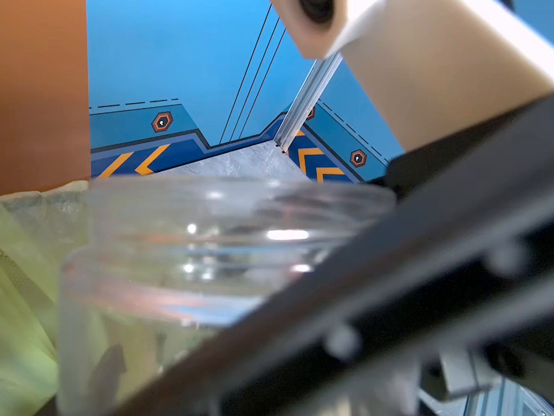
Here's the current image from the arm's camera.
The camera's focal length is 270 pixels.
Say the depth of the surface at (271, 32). Roughly 0.551 m
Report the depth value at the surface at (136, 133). Roughly 0.477 m
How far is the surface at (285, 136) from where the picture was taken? Roughly 0.889 m
